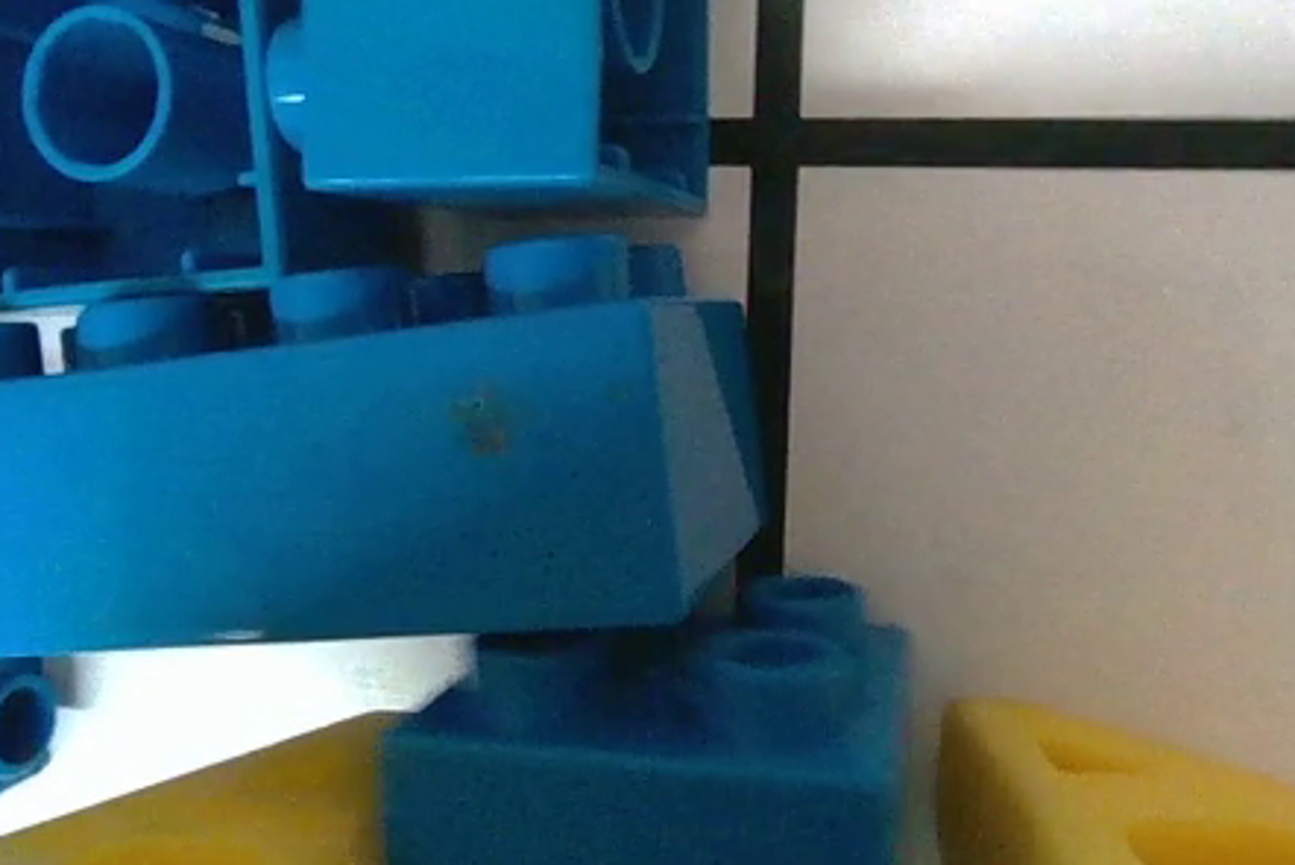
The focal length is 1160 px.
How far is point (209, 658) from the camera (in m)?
0.111
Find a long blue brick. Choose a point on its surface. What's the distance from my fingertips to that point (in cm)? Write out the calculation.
Where the fingertips would meet: pixel (683, 768), depth ≈ 9.3 cm
Long blue brick: pixel (279, 491), depth ≈ 7.4 cm
Forward = object depth - fingertip depth = 7.4 - 9.3 = -1.9 cm
Right of the fingertips ≈ -2.6 cm
Down from the fingertips ≈ -2.5 cm
Straight-line distance = sqrt(forward^2 + right^2 + down^2) = sqrt((-1.9)^2 + (-2.6)^2 + (-2.5)^2) = 4.1 cm
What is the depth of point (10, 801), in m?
0.118
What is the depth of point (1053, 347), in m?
0.090
